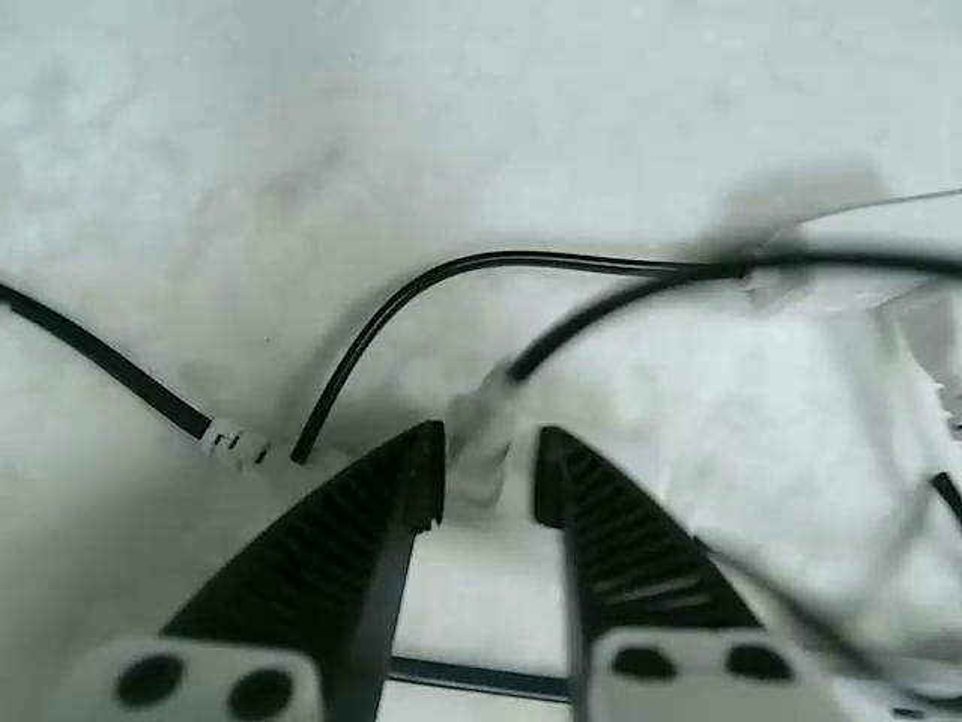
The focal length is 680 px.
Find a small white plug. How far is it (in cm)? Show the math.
Pixel: (483, 417)
Edge pixels: (464, 502), (490, 372)
Apparent size = sqrt((490 - 464)^2 + (502 - 372)^2) = 133 px
Actual size: about 3.3 cm
Depth = focal length * actual size / apparent size = 680 * 3.3 / 133 = 16.9 cm
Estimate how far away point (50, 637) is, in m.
0.147
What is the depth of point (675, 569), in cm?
9.5
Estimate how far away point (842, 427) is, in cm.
17.8
